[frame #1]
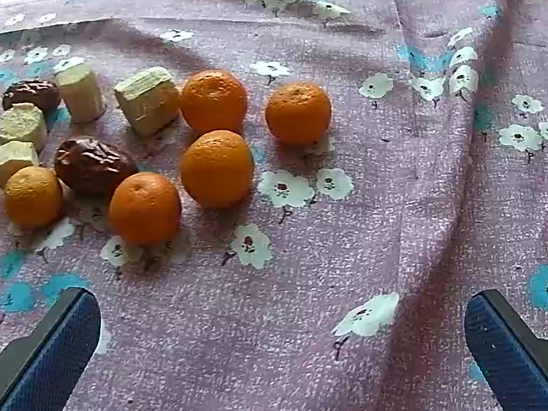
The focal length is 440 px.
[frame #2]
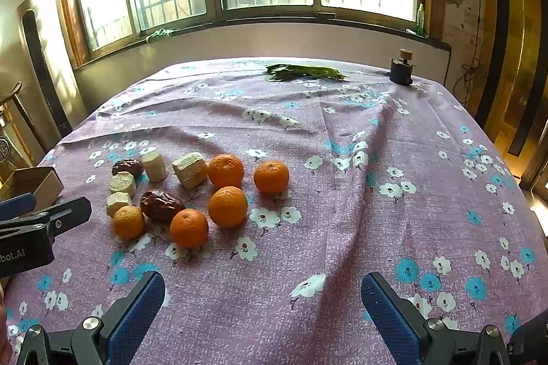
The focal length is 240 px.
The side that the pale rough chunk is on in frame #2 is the left.
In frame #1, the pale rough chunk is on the left.
